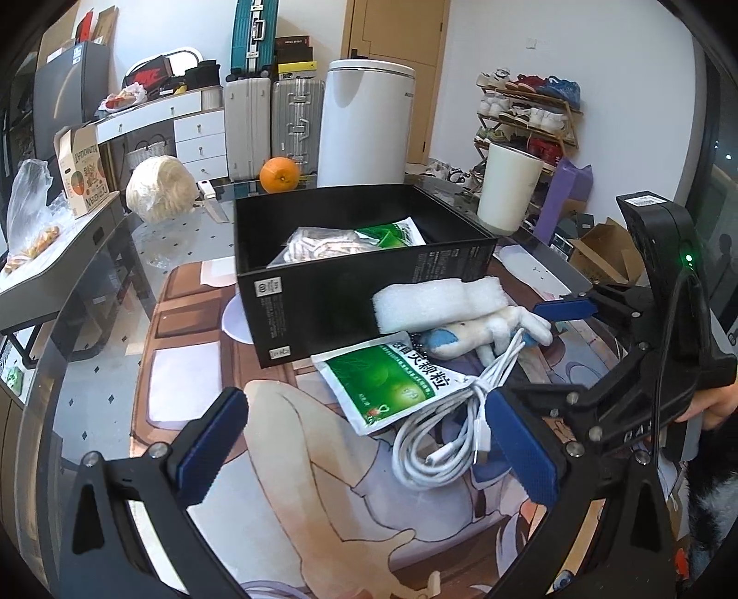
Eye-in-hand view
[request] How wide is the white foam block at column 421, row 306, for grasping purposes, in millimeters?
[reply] 26
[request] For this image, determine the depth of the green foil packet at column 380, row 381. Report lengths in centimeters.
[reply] 15.0
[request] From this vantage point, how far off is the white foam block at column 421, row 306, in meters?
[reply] 0.150
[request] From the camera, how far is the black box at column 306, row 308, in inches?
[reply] 6.2
